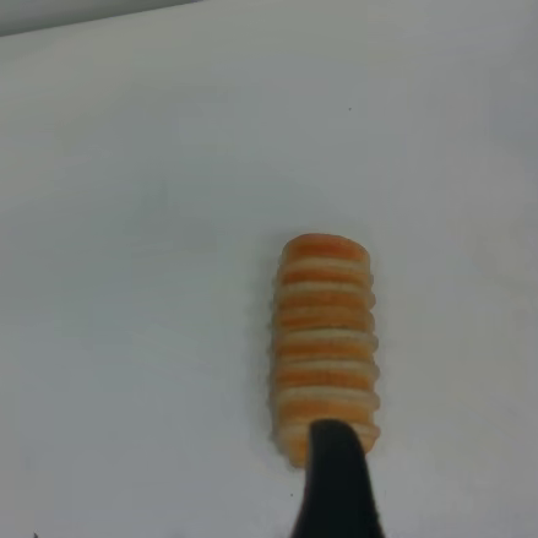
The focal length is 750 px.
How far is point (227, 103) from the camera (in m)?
0.563
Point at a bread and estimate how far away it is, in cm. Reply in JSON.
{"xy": [326, 373], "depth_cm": 44.7}
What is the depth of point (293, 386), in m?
0.450
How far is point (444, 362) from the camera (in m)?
0.491
